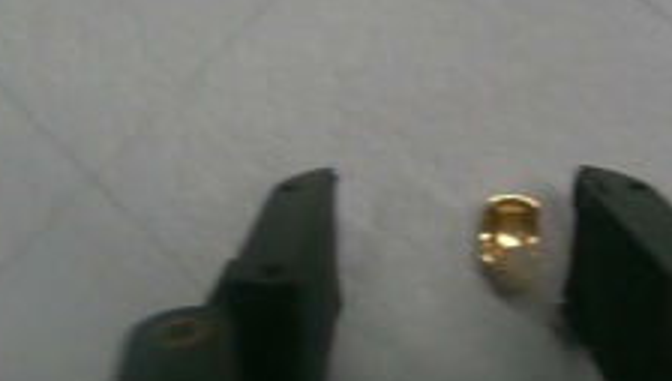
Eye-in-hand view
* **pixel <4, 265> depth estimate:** 0.124 m
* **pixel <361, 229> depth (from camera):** 0.116 m
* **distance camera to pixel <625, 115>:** 0.113 m
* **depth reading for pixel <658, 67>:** 0.114 m
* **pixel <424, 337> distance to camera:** 0.110 m
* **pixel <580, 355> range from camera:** 0.106 m
